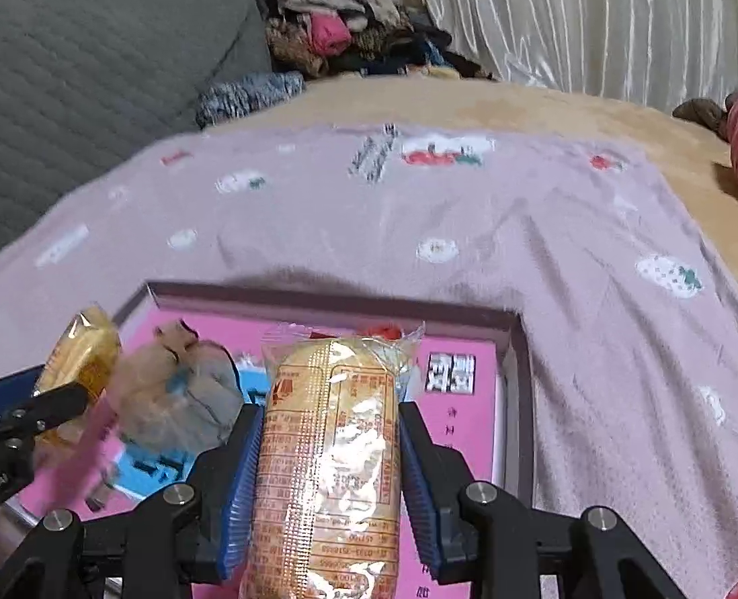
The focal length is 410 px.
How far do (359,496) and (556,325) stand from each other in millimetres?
242

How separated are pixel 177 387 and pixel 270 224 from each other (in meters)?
0.238

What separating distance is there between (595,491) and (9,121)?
3.178 feet

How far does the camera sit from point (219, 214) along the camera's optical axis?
0.461 m

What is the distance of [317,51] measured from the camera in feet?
4.524

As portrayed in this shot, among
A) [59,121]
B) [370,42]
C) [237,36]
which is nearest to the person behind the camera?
[59,121]

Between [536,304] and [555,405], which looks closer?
[555,405]

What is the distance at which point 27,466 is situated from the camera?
11.1 cm

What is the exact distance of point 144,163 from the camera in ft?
2.225

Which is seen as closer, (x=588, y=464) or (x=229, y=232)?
(x=588, y=464)

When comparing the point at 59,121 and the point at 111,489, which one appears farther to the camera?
the point at 59,121

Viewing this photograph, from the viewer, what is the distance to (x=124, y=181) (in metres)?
0.608

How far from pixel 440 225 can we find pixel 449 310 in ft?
0.483

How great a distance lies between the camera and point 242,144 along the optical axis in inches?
27.30

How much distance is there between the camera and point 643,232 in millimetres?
383

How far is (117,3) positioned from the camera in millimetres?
712

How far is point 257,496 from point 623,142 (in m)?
0.893

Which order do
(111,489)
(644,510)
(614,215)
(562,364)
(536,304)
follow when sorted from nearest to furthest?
(644,510), (111,489), (562,364), (536,304), (614,215)

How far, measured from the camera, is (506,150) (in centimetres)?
58.8

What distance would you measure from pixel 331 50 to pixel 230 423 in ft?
5.088

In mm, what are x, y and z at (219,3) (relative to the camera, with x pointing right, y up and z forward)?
(-487, 1035, 1088)

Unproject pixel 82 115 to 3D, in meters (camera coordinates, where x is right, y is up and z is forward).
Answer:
(-0.612, 0.411, 0.673)

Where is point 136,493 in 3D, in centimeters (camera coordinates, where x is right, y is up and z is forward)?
(-13.8, -11.8, 20.0)
